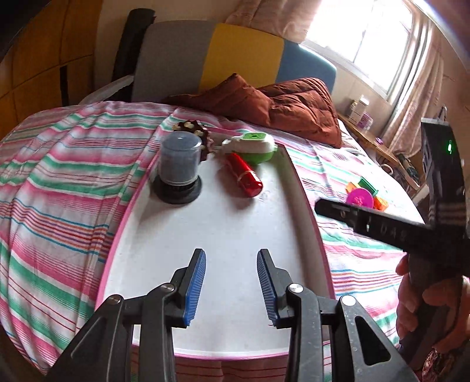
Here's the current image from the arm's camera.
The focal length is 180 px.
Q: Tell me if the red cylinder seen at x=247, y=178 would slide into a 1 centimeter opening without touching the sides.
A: No
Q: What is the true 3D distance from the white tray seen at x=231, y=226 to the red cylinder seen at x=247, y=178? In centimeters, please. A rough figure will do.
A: 7
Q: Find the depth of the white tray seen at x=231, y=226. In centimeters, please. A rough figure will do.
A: 19
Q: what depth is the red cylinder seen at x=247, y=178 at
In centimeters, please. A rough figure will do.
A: 22
